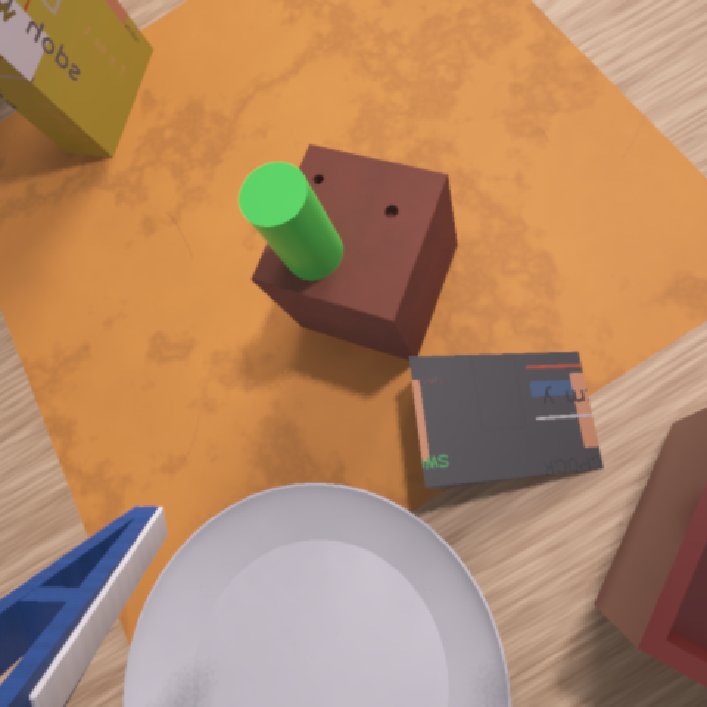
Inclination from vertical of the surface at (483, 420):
65 deg
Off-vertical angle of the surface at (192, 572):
62 deg
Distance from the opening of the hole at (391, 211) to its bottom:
6mm
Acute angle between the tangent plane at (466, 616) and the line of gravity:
63 deg
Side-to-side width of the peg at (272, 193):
27mm
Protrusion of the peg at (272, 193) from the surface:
50mm
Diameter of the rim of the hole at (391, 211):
6mm
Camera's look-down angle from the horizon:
69 deg
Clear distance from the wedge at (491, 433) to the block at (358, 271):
7mm
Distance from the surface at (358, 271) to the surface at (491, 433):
98mm
